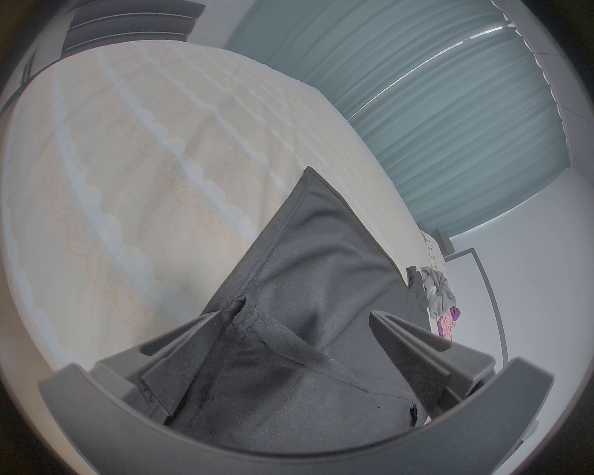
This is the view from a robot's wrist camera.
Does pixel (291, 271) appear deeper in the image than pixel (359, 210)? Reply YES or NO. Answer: NO
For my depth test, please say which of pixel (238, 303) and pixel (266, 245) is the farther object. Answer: Pixel (266, 245)
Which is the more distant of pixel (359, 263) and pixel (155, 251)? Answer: Pixel (359, 263)
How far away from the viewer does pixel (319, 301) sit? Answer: 14.3 cm
